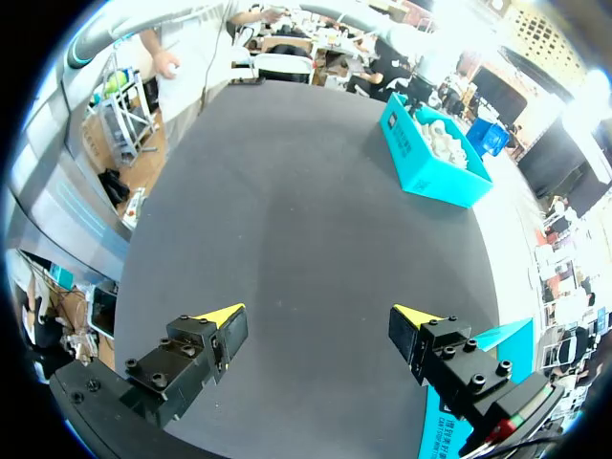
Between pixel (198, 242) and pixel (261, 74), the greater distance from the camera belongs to pixel (261, 74).
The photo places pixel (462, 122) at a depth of 345.5cm.
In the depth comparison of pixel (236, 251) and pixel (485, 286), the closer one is pixel (236, 251).
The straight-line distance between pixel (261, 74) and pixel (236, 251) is 146.9cm.
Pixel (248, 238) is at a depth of 35.8cm.
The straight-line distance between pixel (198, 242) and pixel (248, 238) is 10.0cm.
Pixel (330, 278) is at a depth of 35.7cm.
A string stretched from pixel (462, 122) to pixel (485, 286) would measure 518.7cm.
